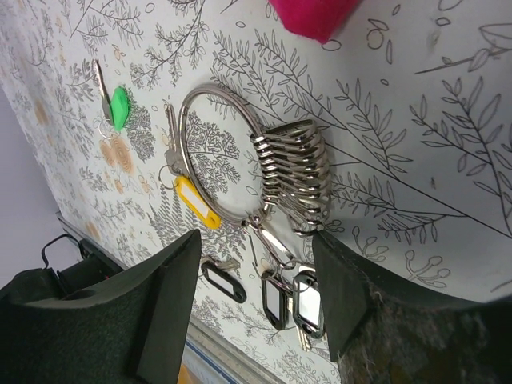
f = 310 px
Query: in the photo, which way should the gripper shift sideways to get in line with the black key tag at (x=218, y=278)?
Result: left
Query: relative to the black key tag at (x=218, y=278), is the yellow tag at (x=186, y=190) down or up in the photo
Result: up
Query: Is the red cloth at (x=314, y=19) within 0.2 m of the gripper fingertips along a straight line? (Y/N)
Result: Y
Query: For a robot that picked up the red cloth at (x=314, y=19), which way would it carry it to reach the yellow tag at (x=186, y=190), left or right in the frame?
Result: left
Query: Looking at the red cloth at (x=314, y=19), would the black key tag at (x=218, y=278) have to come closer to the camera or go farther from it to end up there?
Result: closer
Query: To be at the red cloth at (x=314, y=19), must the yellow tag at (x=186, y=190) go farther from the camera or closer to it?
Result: closer
